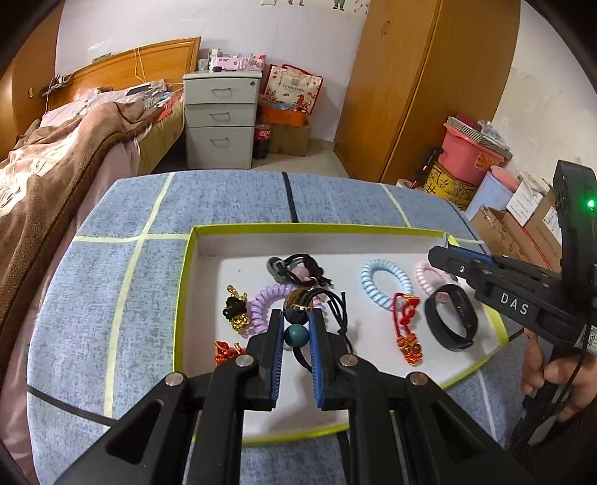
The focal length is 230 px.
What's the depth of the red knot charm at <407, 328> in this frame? I'd estimate 6.3 inches.
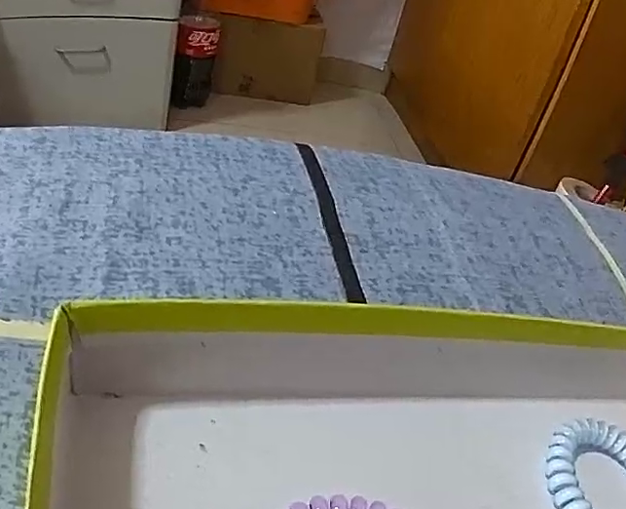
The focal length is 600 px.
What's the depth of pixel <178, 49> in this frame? I'd estimate 51.5 inches.
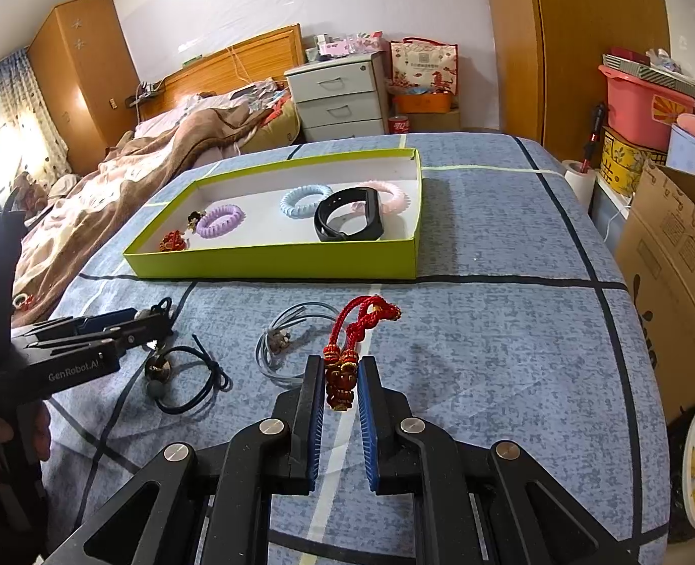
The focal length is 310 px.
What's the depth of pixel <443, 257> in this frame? I'd estimate 8.3 inches.
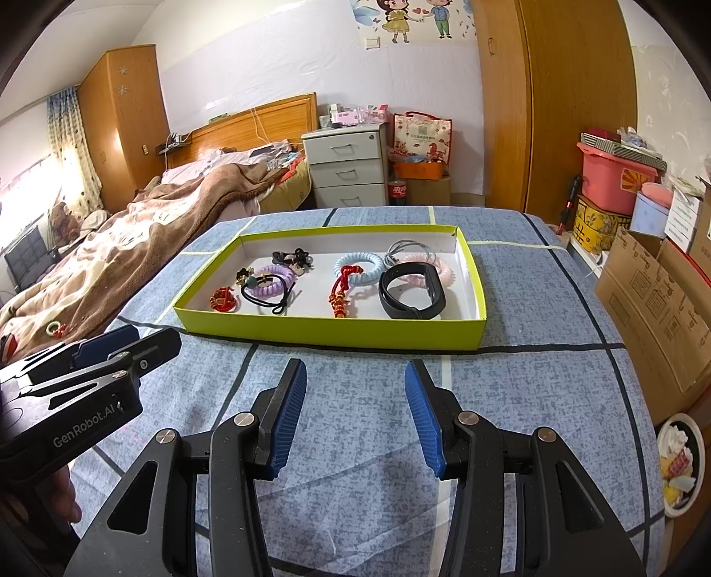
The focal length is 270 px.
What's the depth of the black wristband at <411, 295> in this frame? I'd estimate 9.8 inches.
